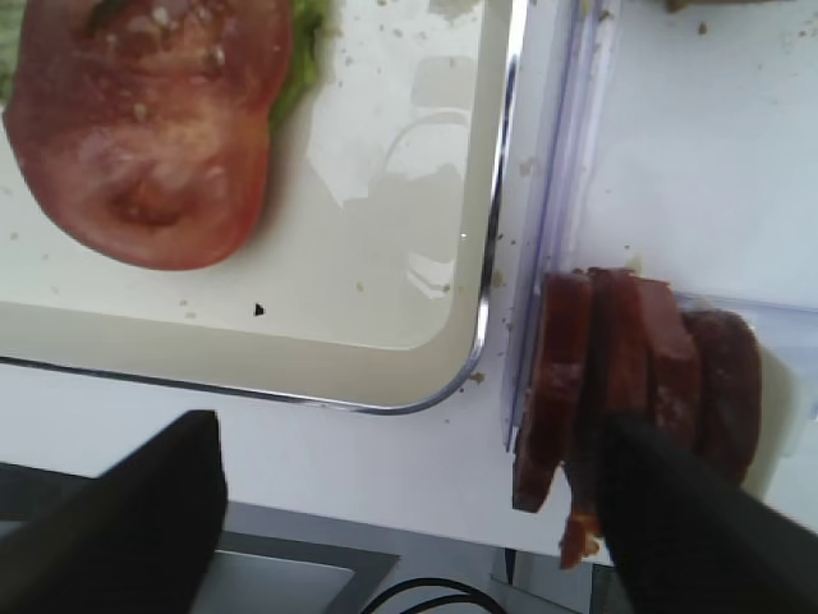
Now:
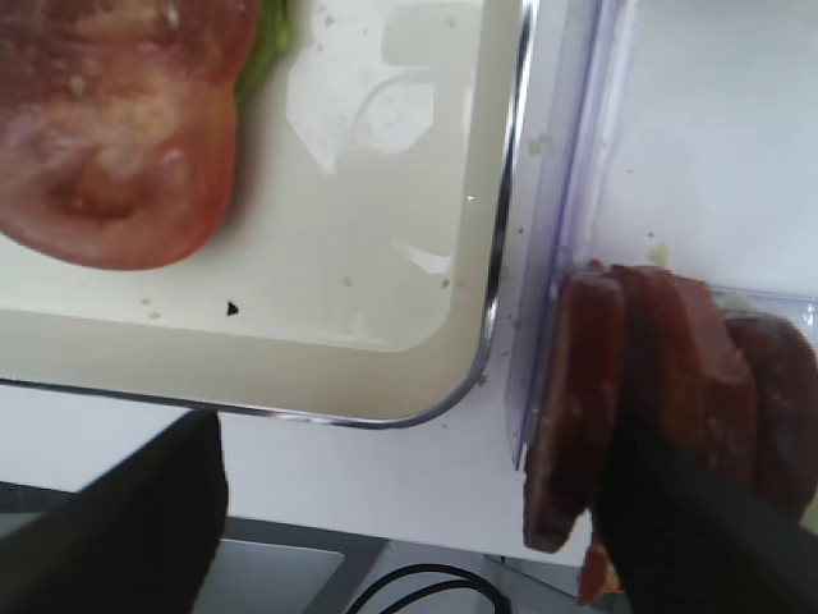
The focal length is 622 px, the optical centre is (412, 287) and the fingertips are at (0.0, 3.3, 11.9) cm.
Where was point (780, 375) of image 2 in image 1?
[724, 355]
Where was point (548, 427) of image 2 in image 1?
[529, 395]
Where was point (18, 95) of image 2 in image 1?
[91, 118]
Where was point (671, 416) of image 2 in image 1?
[627, 384]
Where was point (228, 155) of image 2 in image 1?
[260, 172]
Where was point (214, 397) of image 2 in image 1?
[239, 384]
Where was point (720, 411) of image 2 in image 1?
[668, 381]
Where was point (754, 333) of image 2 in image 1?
[705, 322]
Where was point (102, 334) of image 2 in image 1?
[145, 331]
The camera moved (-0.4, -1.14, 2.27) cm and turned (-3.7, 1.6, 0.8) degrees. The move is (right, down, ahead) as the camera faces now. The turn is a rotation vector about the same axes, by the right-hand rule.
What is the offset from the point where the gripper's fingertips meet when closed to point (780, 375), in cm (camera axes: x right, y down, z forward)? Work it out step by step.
Match in image 1: (724, 355)
Lens distortion: small
With the camera's turn undone = (724, 355) rotated by (3.7, -1.6, -0.8) degrees = (702, 310)
Shift in x = 702 - 780 = -78 px
Pixels from centre = 702 - 412 = 290 px
Depth = (focal length * move right - pixels from centre * move ahead) / shift = (622 * (-0.4) - 290 * 2.27) / (-78) = (-248.8 - 658.3) / (-78) = -907.1 / (-78) = 11.6 cm
Right of the camera = (x - centre x) * depth / focal length = (780 - 412) * 11.6 / 622 = 6.9 cm
Down from the camera = (y - centre y) * depth / focal length = (375 - 287) * 11.6 / 622 = 1.6 cm
From the fingertips = (right, down, depth) - fingertips = (6.9, 1.6, 11.6) - (0.0, 3.3, 11.9) = (6.9, -1.7, -0.3) cm
Would the fingertips close on that exact spot? no
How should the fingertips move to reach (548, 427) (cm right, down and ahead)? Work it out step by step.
Match in image 1: (529, 395)
Lens distortion: small
With the camera's turn undone = (529, 395) rotated by (3.7, -1.6, -0.8) degrees = (511, 352)
Shift in y = 352 - 427 = -75 px
Pixels from centre = 352 - 287 = 65 px
Depth = (focal length * move down - pixels from centre * move ahead) / shift = (622 * (-1.14) - 65 * 2.27) / (-75) = (-709.08 - 147.55) / (-75) = -856.63 / (-75) = 11.4 cm
Right of the camera = (x - centre x) * depth / focal length = (548 - 412) * 11.4 / 622 = 2.5 cm
Down from the camera = (y - centre y) * depth / focal length = (427 - 287) * 11.4 / 622 = 2.6 cm
From the fingertips = (right, down, depth) - fingertips = (2.5, 2.6, 11.4) - (0.0, 3.3, 11.9) = (2.5, -0.7, -0.5) cm
Would the fingertips close on that exact spot? maybe
